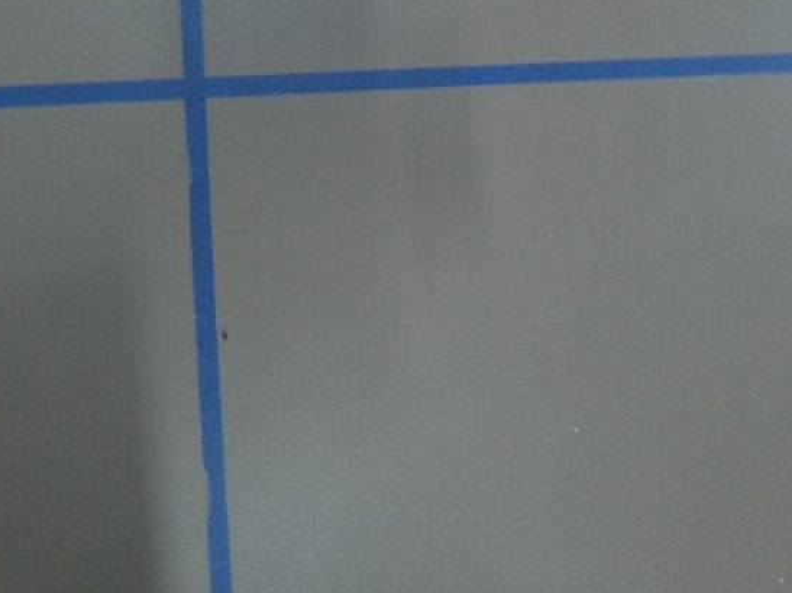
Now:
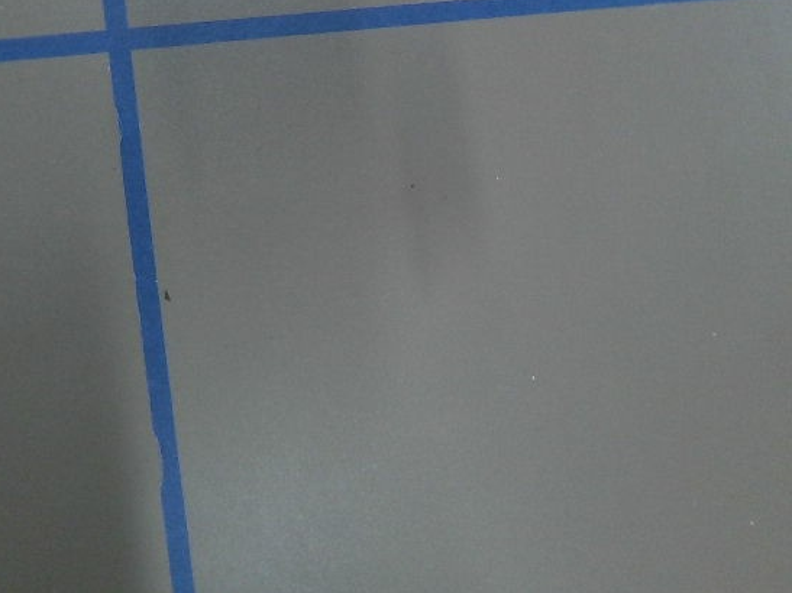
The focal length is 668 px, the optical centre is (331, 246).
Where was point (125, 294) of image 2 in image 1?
[185, 331]
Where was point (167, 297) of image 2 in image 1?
[224, 336]
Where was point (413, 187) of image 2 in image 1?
[465, 243]
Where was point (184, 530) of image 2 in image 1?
[226, 563]
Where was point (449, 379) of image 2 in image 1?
[490, 431]
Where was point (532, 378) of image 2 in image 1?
[569, 434]
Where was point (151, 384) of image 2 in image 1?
[204, 419]
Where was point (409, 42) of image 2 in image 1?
[469, 104]
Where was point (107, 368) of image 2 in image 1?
[163, 401]
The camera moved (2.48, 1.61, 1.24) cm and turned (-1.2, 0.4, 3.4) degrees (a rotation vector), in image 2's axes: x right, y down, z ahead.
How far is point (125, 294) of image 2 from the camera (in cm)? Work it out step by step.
Same point in image 1: (185, 331)
Lens distortion: small
With the camera's turn undone = (185, 331) rotated by (1.2, -0.4, -3.4) degrees = (185, 326)
Disparity in x = 185 − 125 = 60 px
Pixels from centre = 185 − 331 = -146 px
Depth = (focal length × move right − pixels from centre × move ahead) ÷ disparity = (668 × 2.48 − (-146) × 1.24) ÷ 60 = (1656.64 − (-181.04)) ÷ 60 = 1837.68 ÷ 60 = 30.6 cm
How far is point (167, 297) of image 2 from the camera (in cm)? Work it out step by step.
Same point in image 1: (224, 336)
Lens distortion: small
With the camera's turn undone = (224, 336) rotated by (1.2, -0.4, -3.4) degrees = (225, 328)
Disparity in x = 225 − 167 = 58 px
Pixels from centre = 225 − 331 = -106 px
Depth = (focal length × move right − pixels from centre × move ahead) ÷ disparity = (668 × 2.48 − (-106) × 1.24) ÷ 58 = (1656.64 − (-131.44)) ÷ 58 = 1788.08 ÷ 58 = 30.8 cm
